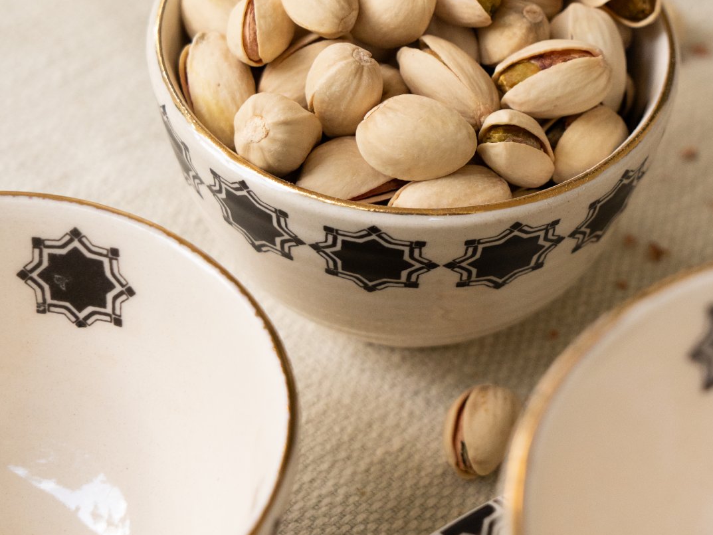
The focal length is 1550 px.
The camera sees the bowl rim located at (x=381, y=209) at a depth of 10.0 inches.
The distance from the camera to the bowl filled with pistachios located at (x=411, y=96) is 10.6 inches.
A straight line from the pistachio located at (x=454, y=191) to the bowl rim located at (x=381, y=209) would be 0.6 inches long.
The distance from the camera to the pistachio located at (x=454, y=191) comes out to 10.4 inches.
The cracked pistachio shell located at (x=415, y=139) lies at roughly 10.3 inches from the camera.
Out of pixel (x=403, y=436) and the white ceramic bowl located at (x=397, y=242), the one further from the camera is pixel (x=403, y=436).
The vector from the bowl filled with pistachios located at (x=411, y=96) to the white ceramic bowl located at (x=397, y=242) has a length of 1.1 inches.
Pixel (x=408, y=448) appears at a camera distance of 11.6 inches.
